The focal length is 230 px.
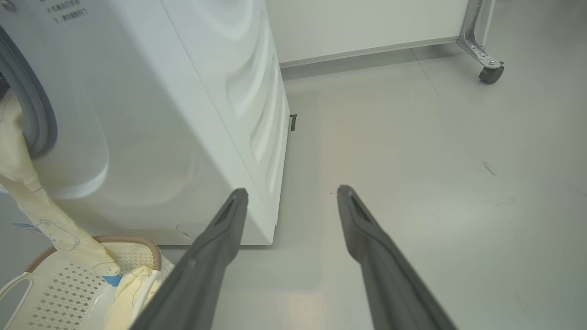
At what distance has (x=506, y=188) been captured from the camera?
43.5 centimetres

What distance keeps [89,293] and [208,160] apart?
0.48 m

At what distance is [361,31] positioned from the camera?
0.68m

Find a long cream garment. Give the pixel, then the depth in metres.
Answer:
[45, 215], 0.314 metres

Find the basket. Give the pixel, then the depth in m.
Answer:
(55, 284), 0.401 m

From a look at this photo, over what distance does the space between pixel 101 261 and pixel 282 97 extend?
53.5cm

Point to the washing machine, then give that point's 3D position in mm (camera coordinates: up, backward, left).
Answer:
(160, 114), at (48, -204, 121)

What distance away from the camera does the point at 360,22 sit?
66.0 centimetres

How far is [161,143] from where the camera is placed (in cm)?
23.2

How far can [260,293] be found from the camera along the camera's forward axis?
15.87 inches

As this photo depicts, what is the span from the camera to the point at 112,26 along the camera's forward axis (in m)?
0.15

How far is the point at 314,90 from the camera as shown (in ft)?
2.54

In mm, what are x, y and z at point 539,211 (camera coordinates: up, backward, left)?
(-85, -392, -459)

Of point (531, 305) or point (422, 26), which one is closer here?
point (531, 305)

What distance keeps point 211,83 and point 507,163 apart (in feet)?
1.98

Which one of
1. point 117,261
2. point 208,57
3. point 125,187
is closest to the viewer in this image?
point 208,57

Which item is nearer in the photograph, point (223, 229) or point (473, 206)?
point (223, 229)

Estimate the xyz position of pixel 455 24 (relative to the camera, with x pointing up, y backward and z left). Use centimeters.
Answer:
(43.8, -66.0, -50.1)

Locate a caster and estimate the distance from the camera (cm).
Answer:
[491,74], 61.1 cm

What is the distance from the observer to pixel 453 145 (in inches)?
20.62

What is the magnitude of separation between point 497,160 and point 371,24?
0.50 m
